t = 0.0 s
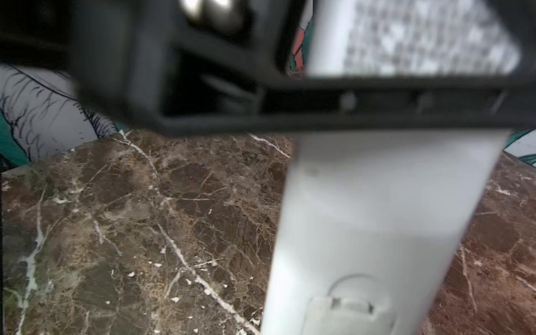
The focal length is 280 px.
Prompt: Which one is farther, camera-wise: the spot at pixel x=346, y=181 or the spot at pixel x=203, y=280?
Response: the spot at pixel x=203, y=280

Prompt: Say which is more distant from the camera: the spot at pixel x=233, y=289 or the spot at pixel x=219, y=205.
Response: the spot at pixel x=219, y=205

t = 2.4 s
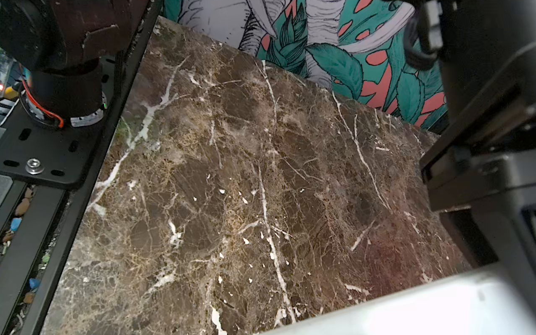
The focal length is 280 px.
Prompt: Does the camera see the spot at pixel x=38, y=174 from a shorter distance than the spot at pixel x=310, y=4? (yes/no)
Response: yes

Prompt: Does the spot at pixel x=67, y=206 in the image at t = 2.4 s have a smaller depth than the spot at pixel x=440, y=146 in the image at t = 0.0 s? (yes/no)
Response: no

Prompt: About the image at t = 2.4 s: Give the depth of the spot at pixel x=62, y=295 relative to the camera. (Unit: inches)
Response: 9.5 inches

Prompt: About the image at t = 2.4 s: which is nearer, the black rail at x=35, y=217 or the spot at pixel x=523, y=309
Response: the spot at pixel x=523, y=309

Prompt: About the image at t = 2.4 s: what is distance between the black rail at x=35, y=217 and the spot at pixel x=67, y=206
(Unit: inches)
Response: 1.1 inches

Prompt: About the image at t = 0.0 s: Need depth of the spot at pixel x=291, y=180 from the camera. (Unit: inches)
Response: 2.9 inches

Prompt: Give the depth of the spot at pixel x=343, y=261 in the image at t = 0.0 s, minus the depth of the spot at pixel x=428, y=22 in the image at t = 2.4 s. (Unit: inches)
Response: -1.7 inches

